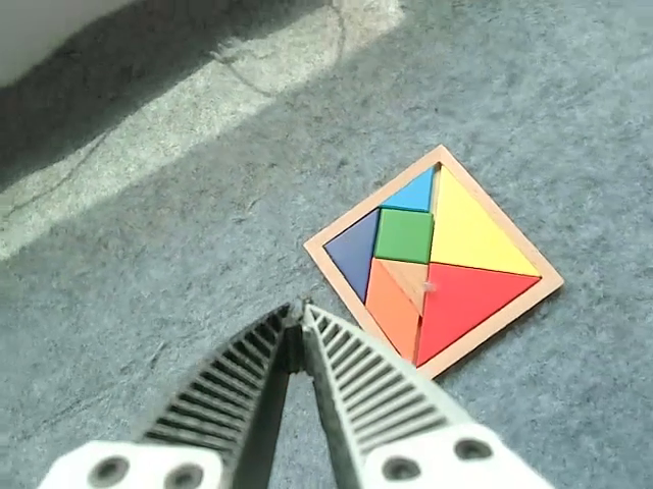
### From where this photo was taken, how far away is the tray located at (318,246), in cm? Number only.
32.1

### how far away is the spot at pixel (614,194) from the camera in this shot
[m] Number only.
0.304

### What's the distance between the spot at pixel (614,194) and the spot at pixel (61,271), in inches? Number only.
15.9

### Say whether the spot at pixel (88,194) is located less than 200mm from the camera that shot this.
no

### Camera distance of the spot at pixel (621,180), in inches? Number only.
12.0

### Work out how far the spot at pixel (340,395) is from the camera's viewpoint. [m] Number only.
0.092

